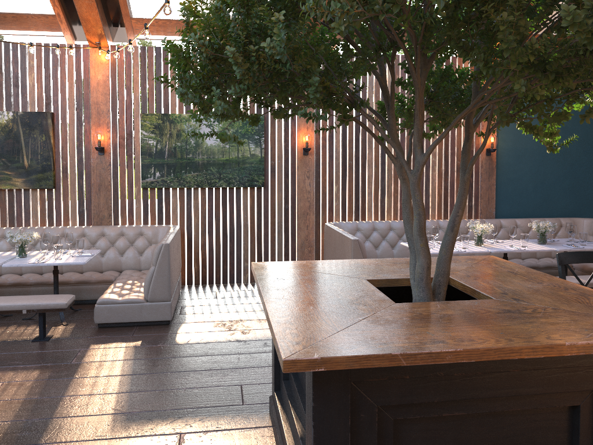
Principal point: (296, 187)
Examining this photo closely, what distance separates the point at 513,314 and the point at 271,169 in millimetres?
5091

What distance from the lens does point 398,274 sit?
123 inches

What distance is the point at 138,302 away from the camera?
5249 mm

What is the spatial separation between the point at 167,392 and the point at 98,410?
1.57ft

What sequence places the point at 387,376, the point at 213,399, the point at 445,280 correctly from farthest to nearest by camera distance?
the point at 213,399, the point at 445,280, the point at 387,376

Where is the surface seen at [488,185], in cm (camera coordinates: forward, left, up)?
(763, -286, 3)

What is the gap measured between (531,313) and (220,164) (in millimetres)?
5184

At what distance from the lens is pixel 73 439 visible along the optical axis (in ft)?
10.2

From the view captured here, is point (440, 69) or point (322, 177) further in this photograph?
point (322, 177)

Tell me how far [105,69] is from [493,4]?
5.88 meters

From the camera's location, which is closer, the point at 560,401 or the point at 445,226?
the point at 560,401

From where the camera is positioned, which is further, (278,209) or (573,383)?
(278,209)

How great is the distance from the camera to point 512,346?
1.90 meters

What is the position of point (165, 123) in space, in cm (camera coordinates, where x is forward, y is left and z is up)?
(683, 174, 86)

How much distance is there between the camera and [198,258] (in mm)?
7049

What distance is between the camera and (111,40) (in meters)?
6.89

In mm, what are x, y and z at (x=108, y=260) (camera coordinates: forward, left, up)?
(6555, 2404, -927)

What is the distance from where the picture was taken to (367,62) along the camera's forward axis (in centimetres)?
284

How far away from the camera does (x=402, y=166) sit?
288cm

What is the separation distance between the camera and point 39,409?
11.4 feet

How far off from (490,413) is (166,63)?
2.34 m

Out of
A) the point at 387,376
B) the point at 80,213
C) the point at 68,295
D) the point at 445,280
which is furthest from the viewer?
the point at 80,213

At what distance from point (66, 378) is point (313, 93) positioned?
314 cm
